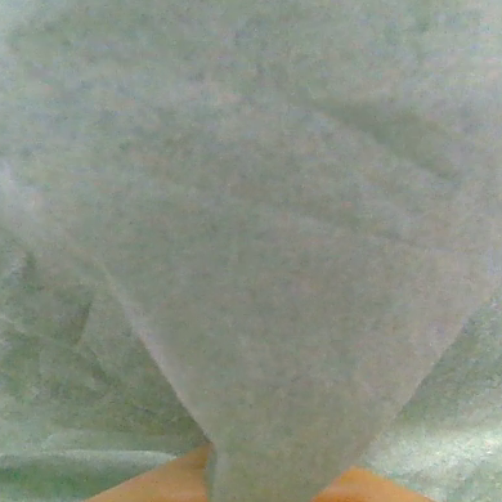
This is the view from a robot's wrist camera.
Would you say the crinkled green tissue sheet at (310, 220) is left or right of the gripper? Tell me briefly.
Right, judging by the image.

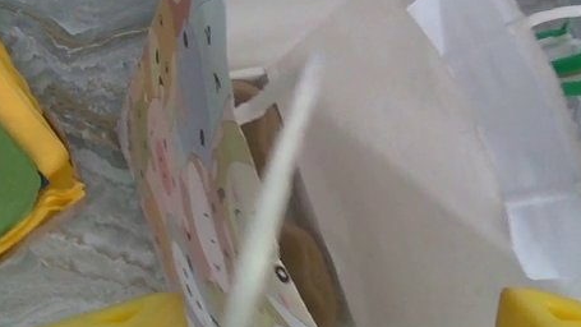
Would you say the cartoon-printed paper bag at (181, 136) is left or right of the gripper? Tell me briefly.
Left, judging by the image.

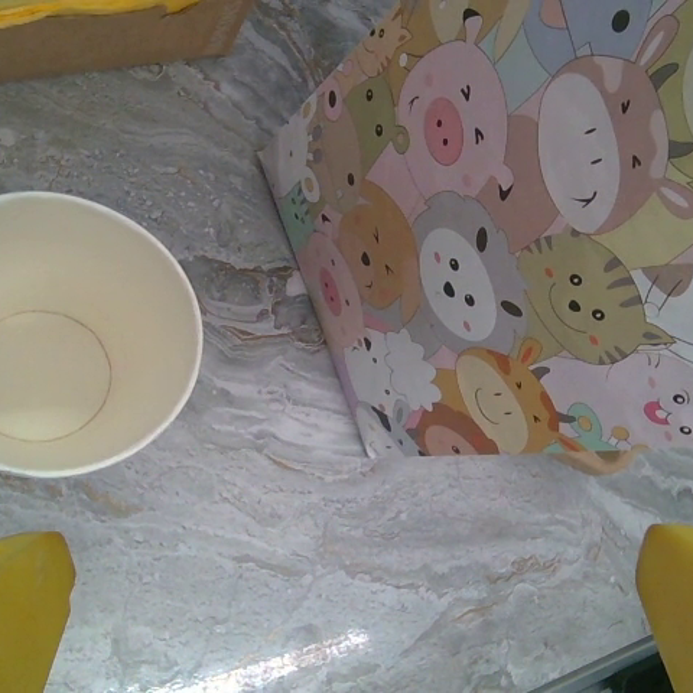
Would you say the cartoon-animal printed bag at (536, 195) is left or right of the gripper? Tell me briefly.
Right, judging by the image.

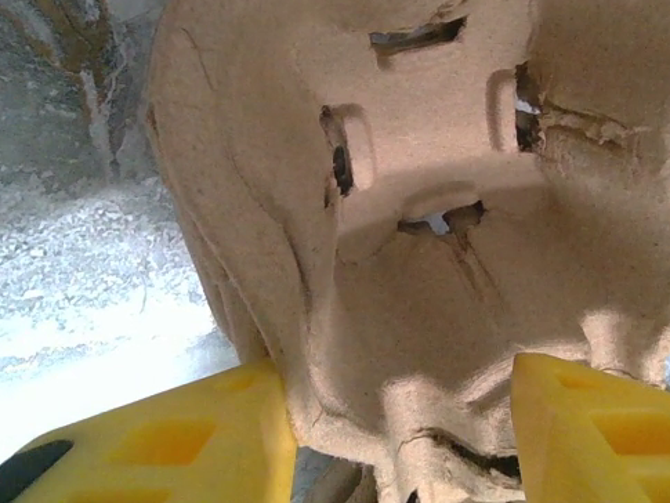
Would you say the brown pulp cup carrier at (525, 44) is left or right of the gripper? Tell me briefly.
Right, judging by the image.

